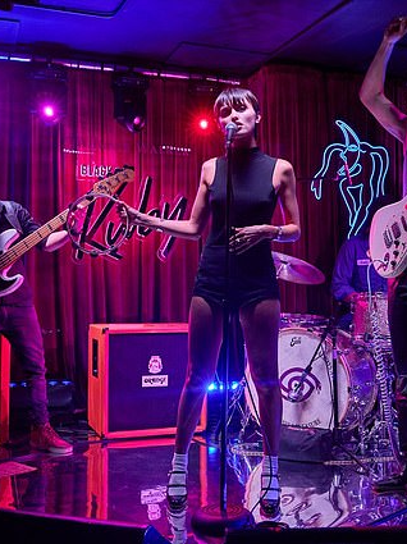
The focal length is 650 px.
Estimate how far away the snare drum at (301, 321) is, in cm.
490.2
